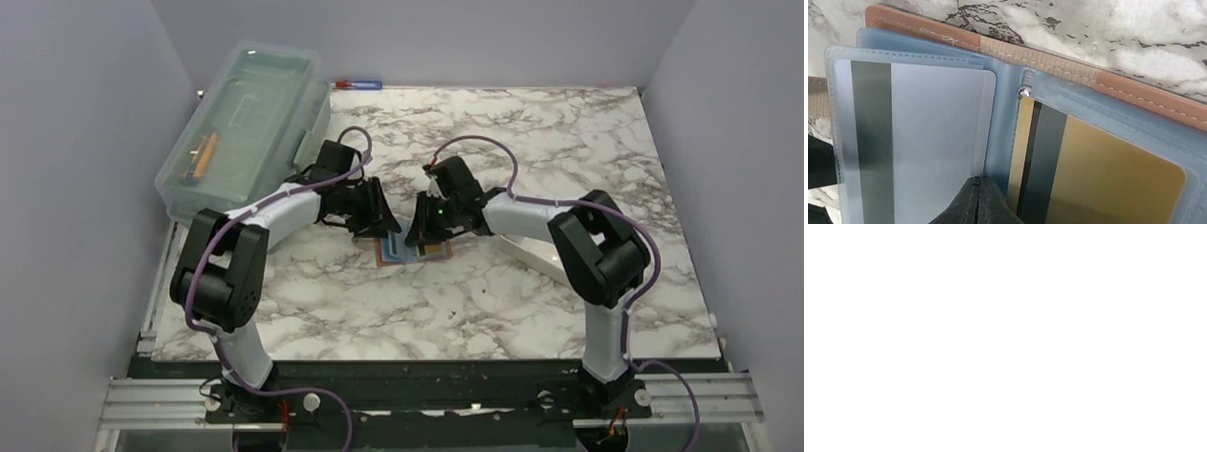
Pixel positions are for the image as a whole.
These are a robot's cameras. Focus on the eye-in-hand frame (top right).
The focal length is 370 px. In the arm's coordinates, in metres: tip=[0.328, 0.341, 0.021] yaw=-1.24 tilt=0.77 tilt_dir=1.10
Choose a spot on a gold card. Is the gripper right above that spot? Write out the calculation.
Gold card: at (1107, 191)
Spot straight below the gripper: (991, 180)
Error right in the picture ≈ 0.054 m
Error up in the picture ≈ 0.019 m, ignoring height (the point only appears below the landing spot because of the viewpoint)
Picture right, in the arm's axes = (cos(yaw), sin(yaw)) = (cos(-1.24), sin(-1.24)) = (0.325, -0.946)
Picture up, in the arm's axes = (-sin(yaw), cos(yaw)) = (0.946, 0.325)
Move = error right · picture right + error up · picture up = 0.054 · (0.325, -0.946) + 0.019 · (0.946, 0.325) = (0.036, -0.045) m
New position = tip + move = (0.328, 0.341) + (0.036, -0.045) = (0.364, 0.296) m
Length of the move = √(0.036² + (-0.045)²) = 0.058 m
Lined up (within 0.02 m)? 0.058 ≥ 0.02, so no
